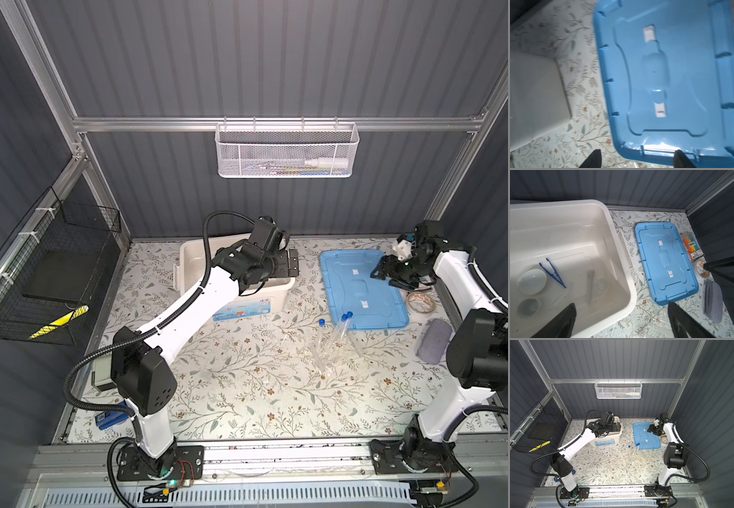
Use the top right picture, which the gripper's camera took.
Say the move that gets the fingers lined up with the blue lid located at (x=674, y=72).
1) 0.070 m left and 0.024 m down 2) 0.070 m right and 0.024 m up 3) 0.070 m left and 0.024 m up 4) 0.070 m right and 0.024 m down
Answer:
2
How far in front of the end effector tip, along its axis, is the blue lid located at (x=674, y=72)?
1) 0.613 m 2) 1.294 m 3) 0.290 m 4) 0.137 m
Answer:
4
